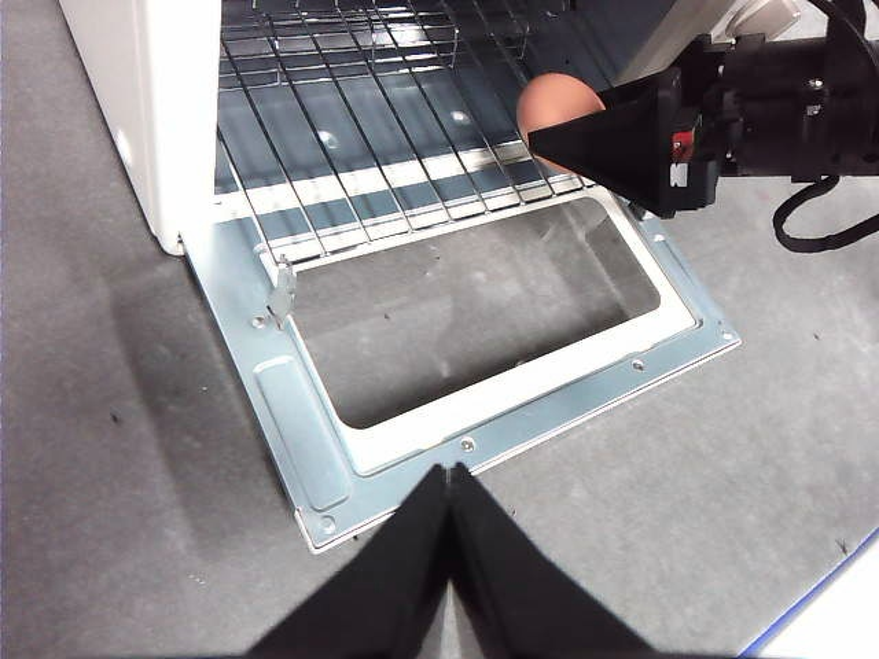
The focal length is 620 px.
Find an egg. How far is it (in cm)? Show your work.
Location: (554, 99)
Endpoints: (516, 117), (588, 85)
Apparent size = √((588 - 516)² + (117 - 85)²) = 79 px
Real size ≈ 4.3 cm
Depth = focal length · real size / apparent size = 620 · 4.3 / 79 = 33.7 cm
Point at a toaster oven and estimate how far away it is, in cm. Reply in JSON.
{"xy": [429, 295], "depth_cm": 38.7}
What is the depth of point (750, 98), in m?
0.28
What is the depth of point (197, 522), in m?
0.29
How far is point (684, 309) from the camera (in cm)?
41.5
